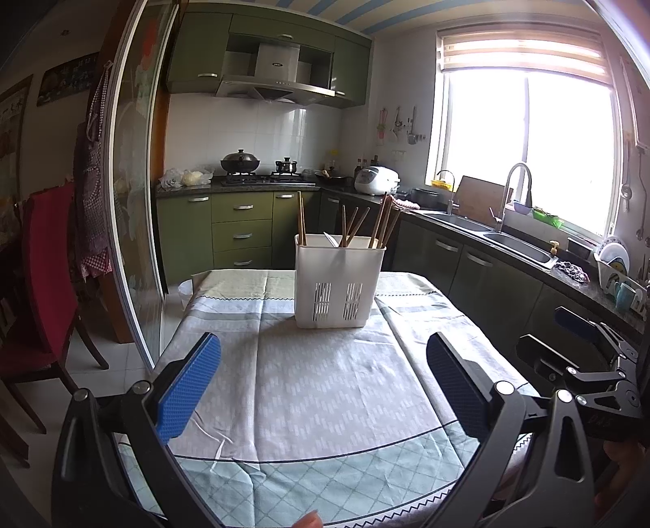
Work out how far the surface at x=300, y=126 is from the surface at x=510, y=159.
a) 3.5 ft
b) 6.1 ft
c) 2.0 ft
b
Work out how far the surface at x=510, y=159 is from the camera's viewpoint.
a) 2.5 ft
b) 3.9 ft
b
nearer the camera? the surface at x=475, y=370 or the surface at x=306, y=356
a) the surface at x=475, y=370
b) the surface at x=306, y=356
a
